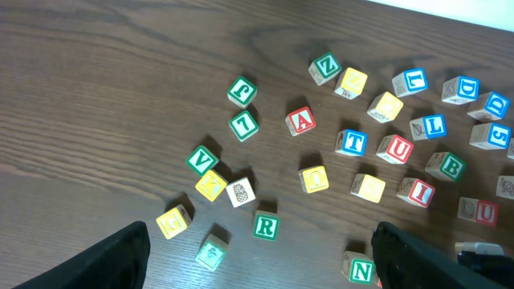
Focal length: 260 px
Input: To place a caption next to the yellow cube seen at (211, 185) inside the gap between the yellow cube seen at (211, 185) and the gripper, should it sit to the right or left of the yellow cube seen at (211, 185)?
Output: Right.
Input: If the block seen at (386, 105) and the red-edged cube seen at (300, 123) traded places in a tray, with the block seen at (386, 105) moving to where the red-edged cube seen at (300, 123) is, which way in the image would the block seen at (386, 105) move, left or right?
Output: Left.
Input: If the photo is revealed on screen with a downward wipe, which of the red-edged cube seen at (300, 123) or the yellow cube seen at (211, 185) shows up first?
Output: The red-edged cube.
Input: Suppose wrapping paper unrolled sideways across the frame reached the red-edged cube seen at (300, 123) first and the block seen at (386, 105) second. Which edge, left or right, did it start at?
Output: Left.
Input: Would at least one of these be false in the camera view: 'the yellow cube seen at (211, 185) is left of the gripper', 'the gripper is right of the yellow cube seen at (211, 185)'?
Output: No.
